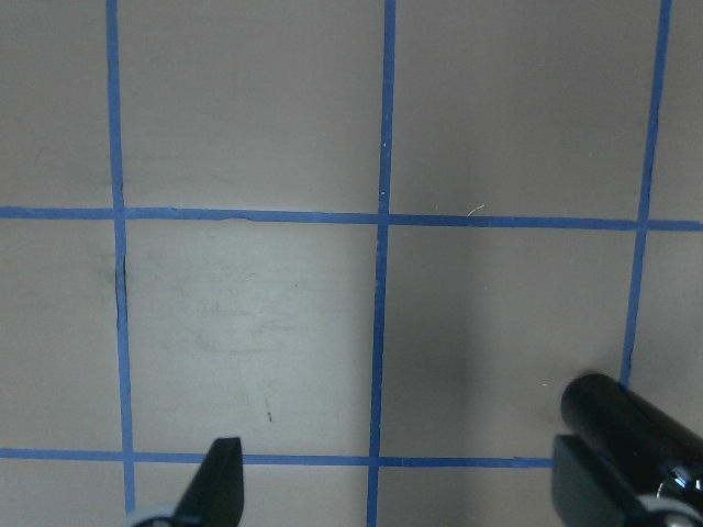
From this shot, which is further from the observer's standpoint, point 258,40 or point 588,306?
point 588,306

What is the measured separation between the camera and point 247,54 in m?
0.444

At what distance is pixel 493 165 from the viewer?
46.1cm

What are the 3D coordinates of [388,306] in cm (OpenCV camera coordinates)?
(3.2, 3.9, 47.9)

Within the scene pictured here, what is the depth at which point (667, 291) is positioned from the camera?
48.1cm

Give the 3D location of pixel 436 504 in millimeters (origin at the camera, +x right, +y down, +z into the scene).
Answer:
(82, 239, 509)

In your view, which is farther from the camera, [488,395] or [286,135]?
[488,395]

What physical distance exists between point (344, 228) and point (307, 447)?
21.7 cm

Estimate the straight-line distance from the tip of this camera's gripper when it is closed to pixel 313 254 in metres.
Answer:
0.321

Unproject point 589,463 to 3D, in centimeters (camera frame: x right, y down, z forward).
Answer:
(5.8, 4.9, 12.5)

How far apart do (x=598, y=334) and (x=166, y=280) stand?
0.410 metres

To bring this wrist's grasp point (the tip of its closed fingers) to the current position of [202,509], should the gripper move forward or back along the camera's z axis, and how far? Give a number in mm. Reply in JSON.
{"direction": "back", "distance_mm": 49}

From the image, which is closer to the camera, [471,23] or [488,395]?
[471,23]

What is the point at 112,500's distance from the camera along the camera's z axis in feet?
1.648

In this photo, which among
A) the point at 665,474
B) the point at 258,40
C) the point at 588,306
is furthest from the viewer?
the point at 588,306

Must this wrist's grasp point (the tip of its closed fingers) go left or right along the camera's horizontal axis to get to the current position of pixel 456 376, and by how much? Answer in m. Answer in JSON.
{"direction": "right", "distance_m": 0.086}

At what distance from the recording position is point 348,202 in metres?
0.464

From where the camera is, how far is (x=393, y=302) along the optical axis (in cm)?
47.8

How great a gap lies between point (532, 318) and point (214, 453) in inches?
15.92

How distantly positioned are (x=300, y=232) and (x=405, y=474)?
261 mm

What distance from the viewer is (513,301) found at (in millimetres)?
480

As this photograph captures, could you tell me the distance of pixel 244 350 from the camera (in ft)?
1.583

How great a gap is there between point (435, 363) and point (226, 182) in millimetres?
258

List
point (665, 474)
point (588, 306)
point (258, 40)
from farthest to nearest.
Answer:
point (588, 306)
point (258, 40)
point (665, 474)

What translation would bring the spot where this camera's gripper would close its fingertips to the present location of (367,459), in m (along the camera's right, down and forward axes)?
(0.000, 0.133, 0.340)

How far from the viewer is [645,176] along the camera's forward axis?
46.5 cm

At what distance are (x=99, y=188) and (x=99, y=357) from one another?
0.158 m
